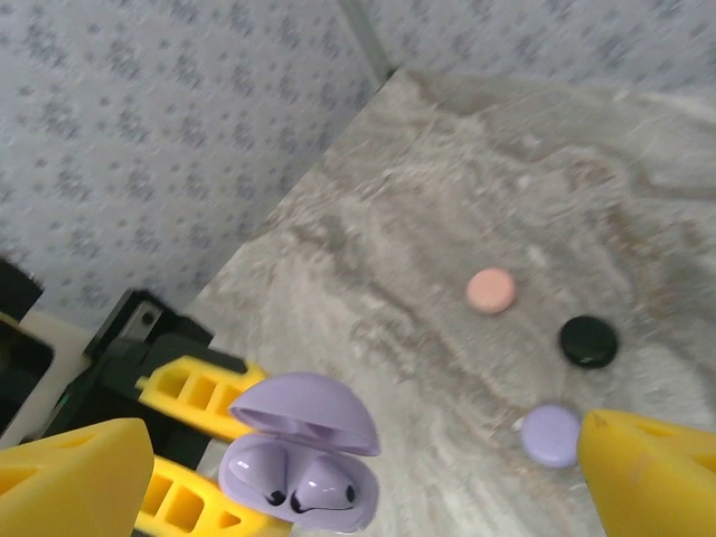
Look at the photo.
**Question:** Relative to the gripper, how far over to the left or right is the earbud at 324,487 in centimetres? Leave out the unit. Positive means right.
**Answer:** -1.1

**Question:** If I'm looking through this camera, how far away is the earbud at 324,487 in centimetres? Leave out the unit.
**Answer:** 12.2

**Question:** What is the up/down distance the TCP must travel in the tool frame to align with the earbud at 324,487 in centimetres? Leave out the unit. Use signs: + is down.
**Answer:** 3.6

